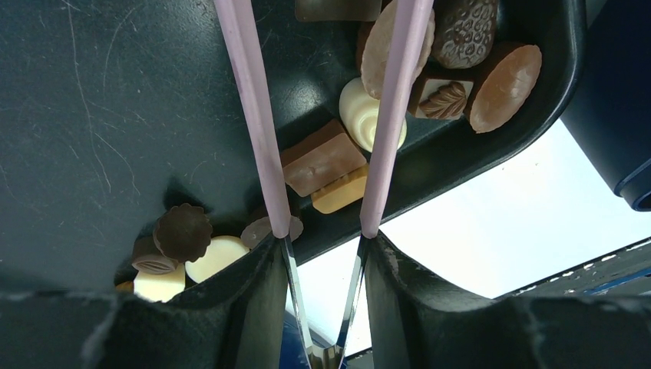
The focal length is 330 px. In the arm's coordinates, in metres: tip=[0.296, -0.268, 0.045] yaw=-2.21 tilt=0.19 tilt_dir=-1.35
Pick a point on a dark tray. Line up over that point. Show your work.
Dark tray: at (125, 144)
Where the gripper would land: (322, 203)
Error right in the picture ≈ -0.084 m
Error up in the picture ≈ 0.031 m
Picture right, in the arm's axes = (cos(yaw), sin(yaw)) = (cos(-2.21), sin(-2.21)) = (-0.597, -0.803)
Picture up, in the arm's axes = (-sin(yaw), cos(yaw)) = (0.803, -0.597)
Move = error right × picture right + error up × picture up = -0.084 × (-0.597, -0.803) + 0.031 × (0.803, -0.597) = (0.075, 0.049) m
Goal = tip + move = (0.296, -0.268) + (0.075, 0.049) = (0.371, -0.219) m
Distance to move = √(0.075² + 0.049²) = 0.090 m
Lined up before the move (within 0.02 m)? 0.090 ≥ 0.02, so no
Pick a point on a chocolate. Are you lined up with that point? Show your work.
Chocolate: at (326, 157)
Where the gripper would land: (322, 203)
Error right in the picture ≈ 0.003 m
Error up in the picture ≈ 0.027 m
Picture right, in the arm's axes = (cos(yaw), sin(yaw)) = (cos(-2.21), sin(-2.21)) = (-0.597, -0.803)
Picture up, in the arm's axes = (-sin(yaw), cos(yaw)) = (0.803, -0.597)
Move = error right × picture right + error up × picture up = 0.003 × (-0.597, -0.803) + 0.027 × (0.803, -0.597) = (0.020, -0.019) m
Goal = tip + move = (0.296, -0.268) + (0.020, -0.019) = (0.316, -0.287) m
Distance to move = √(0.020² + (-0.019)²) = 0.028 m
Lined up (within 0.02 m)? 0.028 ≥ 0.02, so no
